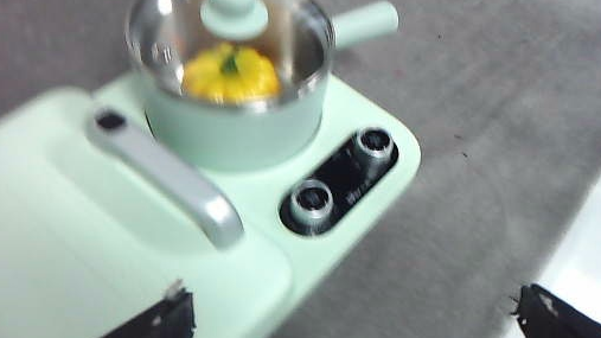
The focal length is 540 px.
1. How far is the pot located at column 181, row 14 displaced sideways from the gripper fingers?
From here, 141 millimetres left.
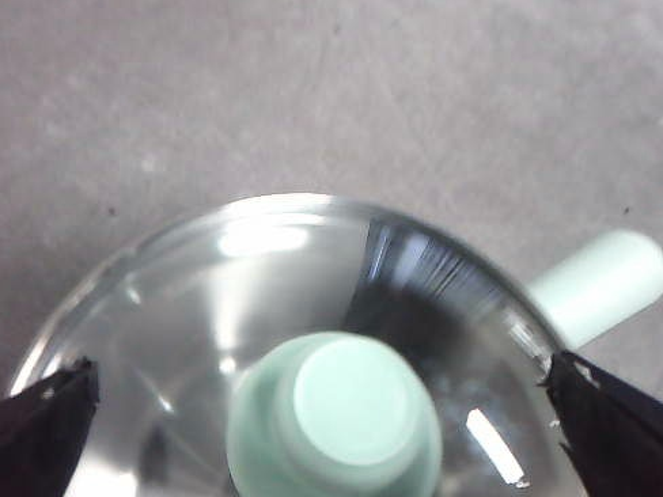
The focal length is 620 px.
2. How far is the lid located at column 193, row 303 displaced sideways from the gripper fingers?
From here, 38 millimetres left.
